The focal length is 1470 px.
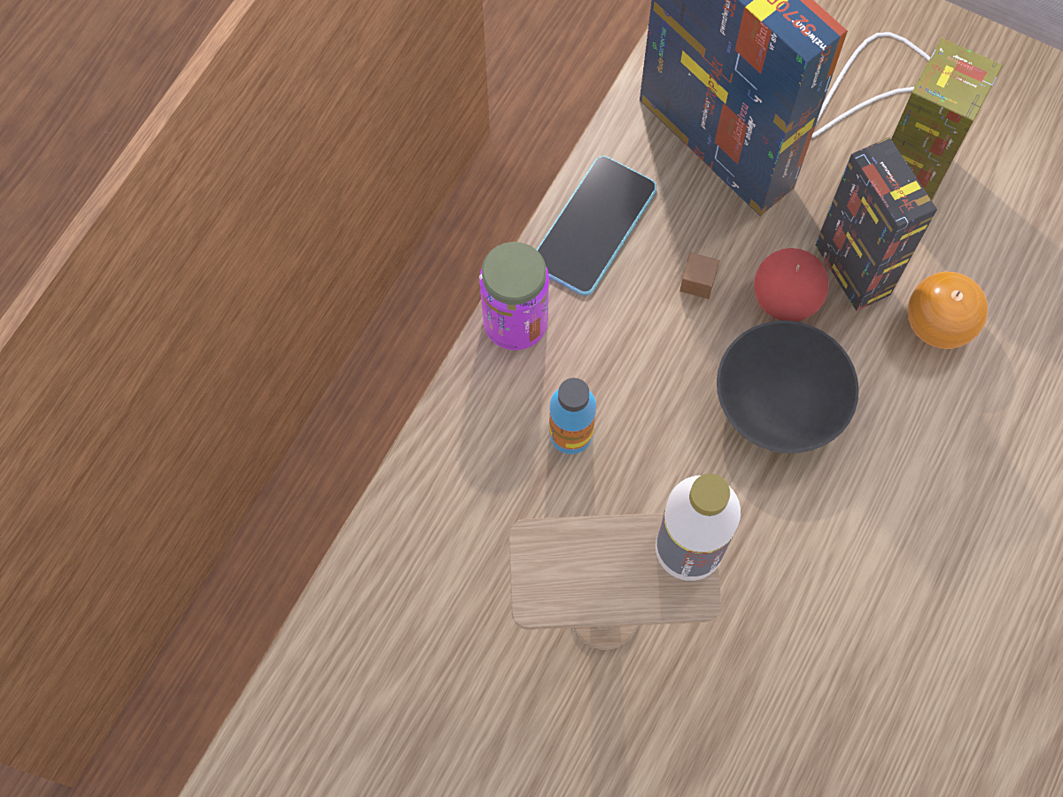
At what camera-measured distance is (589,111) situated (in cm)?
259.2

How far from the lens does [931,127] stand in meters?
1.47

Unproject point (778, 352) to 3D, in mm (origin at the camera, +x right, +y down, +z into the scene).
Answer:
(257, -48, 1529)

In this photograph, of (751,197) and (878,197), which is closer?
(878,197)

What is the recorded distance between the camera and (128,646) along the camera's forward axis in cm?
212.3

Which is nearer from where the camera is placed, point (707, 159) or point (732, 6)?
point (732, 6)

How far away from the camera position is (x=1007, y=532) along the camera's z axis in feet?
4.84

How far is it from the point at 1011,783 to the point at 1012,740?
0.131 ft

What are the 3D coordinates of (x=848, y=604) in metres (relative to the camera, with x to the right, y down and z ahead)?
(0.312, 0.203, 1.450)

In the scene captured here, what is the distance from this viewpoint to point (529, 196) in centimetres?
253.3

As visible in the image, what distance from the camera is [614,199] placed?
5.242ft

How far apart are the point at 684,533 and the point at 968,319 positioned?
1.639ft

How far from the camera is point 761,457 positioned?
1.50m

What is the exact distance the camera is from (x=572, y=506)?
148.6 cm

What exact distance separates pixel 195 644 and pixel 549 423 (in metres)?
1.02

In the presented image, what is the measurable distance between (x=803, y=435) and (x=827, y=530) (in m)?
0.10

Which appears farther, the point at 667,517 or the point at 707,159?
the point at 707,159

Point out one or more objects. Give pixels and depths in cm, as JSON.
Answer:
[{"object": "bowl", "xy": [787, 386], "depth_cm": 152.6}]
